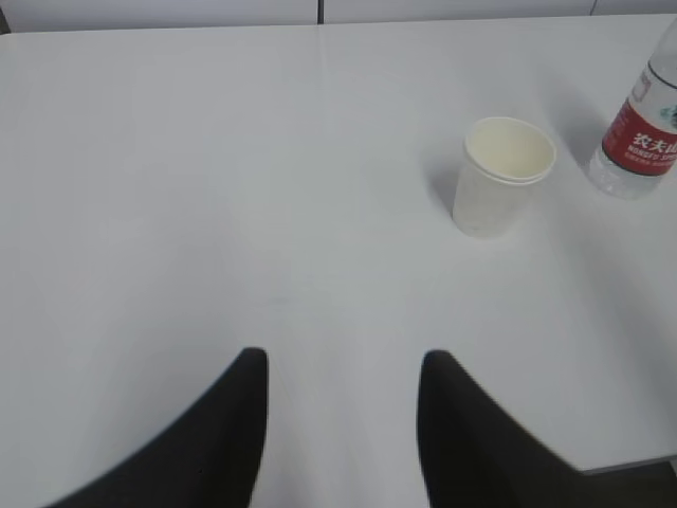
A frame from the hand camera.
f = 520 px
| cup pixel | x=501, y=175 |
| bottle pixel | x=639, y=139 |
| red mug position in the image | no red mug visible |
